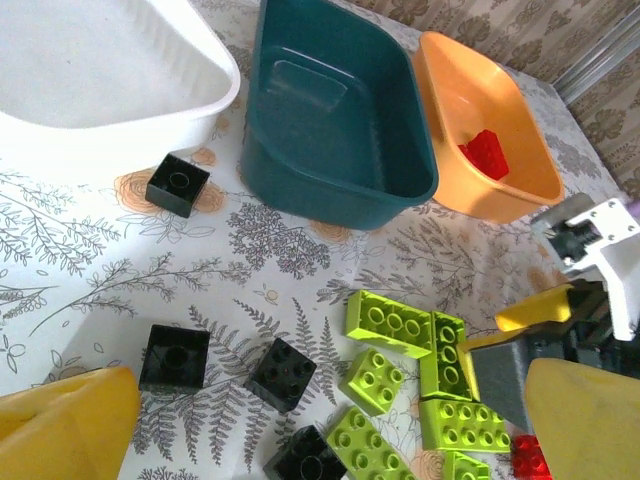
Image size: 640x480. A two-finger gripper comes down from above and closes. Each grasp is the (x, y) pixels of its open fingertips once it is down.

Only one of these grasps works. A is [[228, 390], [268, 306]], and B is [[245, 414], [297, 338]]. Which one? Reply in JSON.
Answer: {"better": "B", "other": "slips"}

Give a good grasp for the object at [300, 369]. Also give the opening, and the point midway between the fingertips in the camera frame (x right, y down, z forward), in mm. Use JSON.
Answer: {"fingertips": [[241, 351], [311, 400]], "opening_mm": 55, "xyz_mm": [-29, 86, 245]}

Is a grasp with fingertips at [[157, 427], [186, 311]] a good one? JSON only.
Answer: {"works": true}

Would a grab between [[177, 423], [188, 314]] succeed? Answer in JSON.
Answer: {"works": true}

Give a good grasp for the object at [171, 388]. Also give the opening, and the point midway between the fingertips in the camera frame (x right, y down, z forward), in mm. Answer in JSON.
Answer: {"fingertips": [[121, 359], [219, 369]], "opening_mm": 54, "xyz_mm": [-86, 71, 222]}

